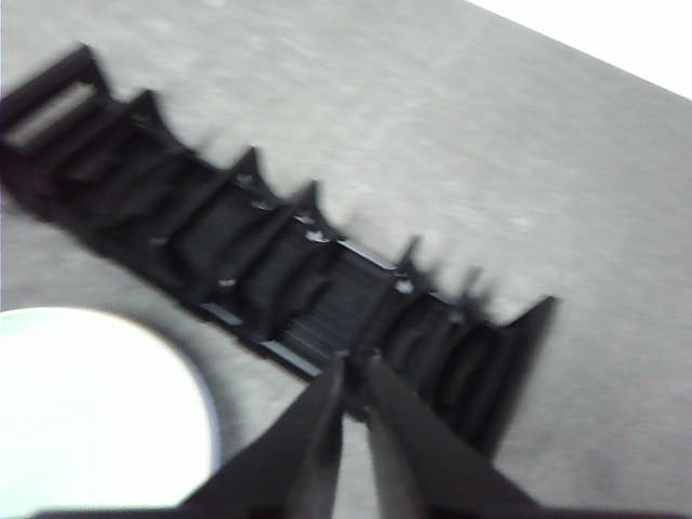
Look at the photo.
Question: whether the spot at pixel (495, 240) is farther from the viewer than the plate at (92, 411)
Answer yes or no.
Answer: yes

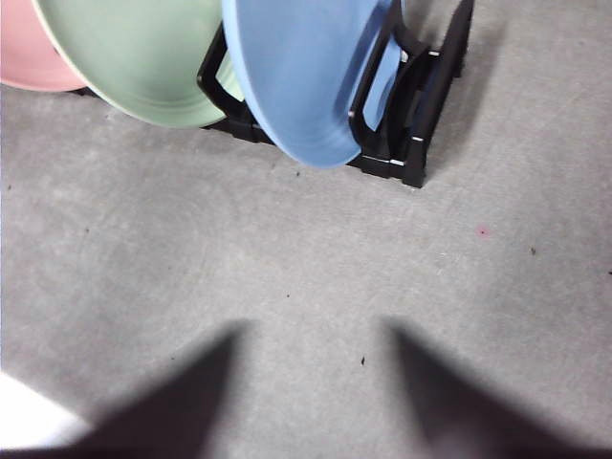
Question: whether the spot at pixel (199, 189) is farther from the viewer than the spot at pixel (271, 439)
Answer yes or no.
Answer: yes

